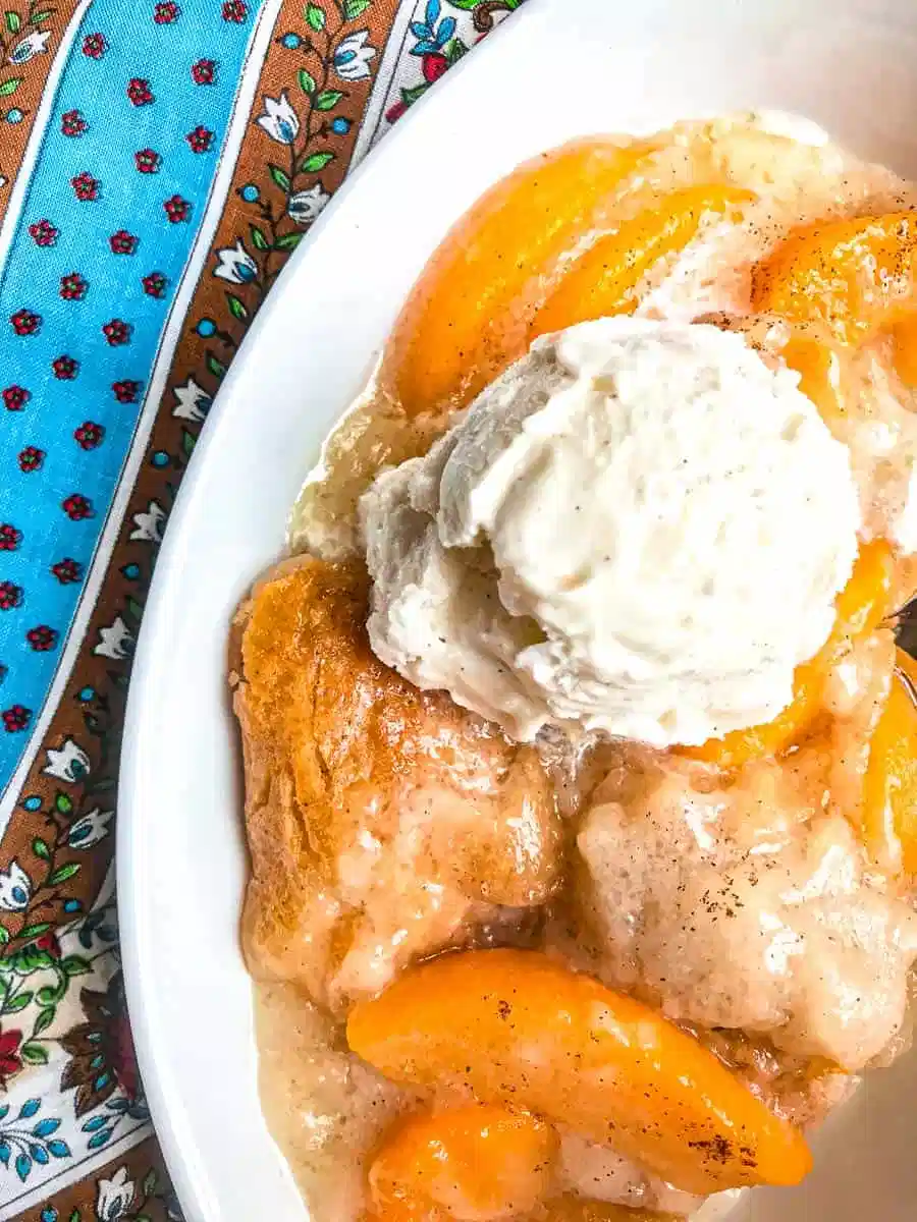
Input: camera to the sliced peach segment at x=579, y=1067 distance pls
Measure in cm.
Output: 23.2
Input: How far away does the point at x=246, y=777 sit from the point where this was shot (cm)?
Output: 25.2
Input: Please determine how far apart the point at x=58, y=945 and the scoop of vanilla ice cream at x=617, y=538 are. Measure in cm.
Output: 11.3
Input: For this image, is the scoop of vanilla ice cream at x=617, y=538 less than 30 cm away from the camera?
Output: yes
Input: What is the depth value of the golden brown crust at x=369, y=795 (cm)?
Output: 24.0
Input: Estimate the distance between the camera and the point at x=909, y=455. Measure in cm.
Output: 24.2
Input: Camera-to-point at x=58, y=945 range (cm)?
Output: 26.5
